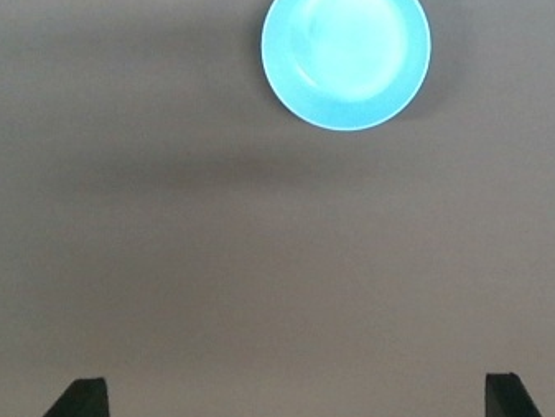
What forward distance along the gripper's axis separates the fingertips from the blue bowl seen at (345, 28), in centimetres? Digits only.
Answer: 34.4
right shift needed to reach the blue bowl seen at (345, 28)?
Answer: yes
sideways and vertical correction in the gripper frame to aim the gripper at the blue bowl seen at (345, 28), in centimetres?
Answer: right: 1.8 and up: 11.7
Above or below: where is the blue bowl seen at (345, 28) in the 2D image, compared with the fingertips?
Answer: above
